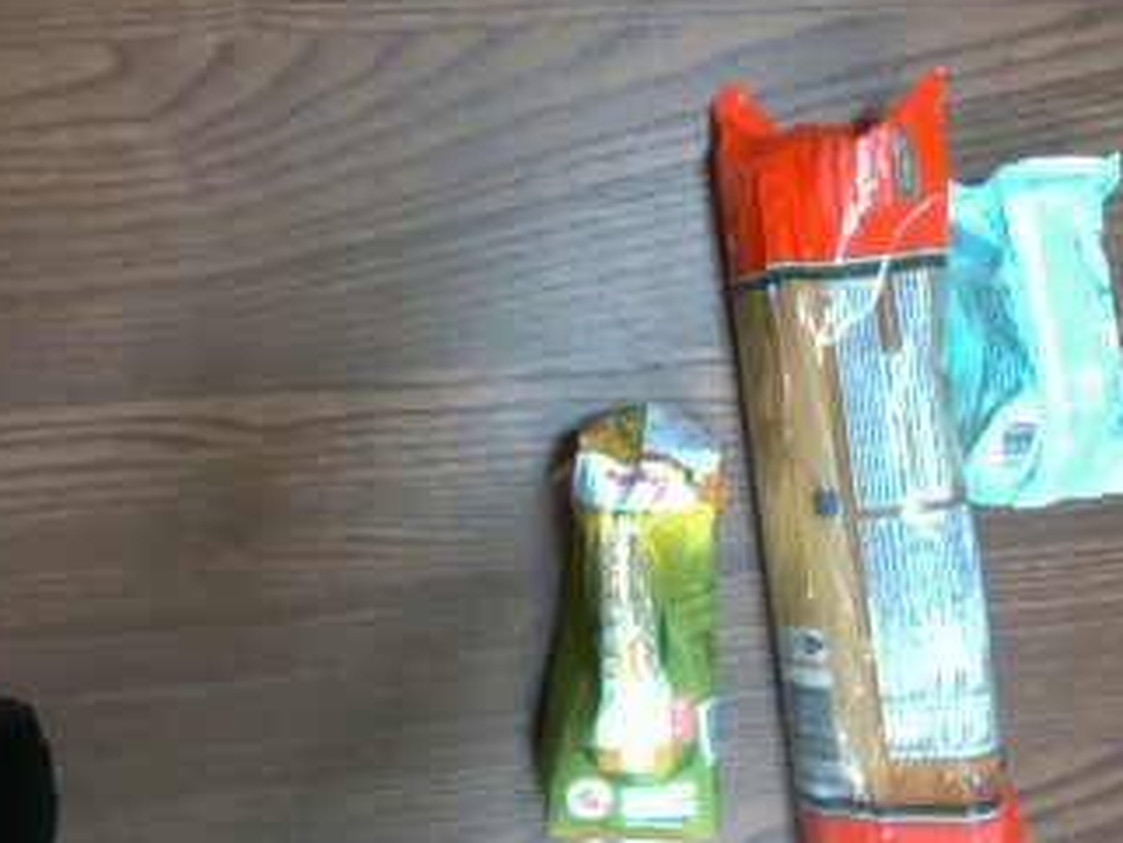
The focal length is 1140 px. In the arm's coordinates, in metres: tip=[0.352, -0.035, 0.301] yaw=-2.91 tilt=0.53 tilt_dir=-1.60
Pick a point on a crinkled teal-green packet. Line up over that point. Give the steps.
Crinkled teal-green packet: at (1033, 348)
Spot straight below the gripper: (497, 508)
Error right in the image ≈ 0.184 m
Error up in the image ≈ 0.057 m
Image right, in the arm's axes = (cos(yaw), sin(yaw)) = (cos(-2.91), sin(-2.91)) = (-0.973, -0.230)
Image up, in the arm's axes = (-sin(yaw), cos(yaw)) = (0.230, -0.973)
Move = error right * image right + error up * image up = 0.184 * (-0.973, -0.230) + 0.057 * (0.230, -0.973) = (-0.166, -0.098) m
New position = tip + move = (0.352, -0.035) + (-0.166, -0.098) = (0.186, -0.133) m
Length of the move = sqrt((-0.166)^2 + (-0.098)^2) = 0.193 m
Already lined up (within 0.02 m)? 0.193 >= 0.02, so no
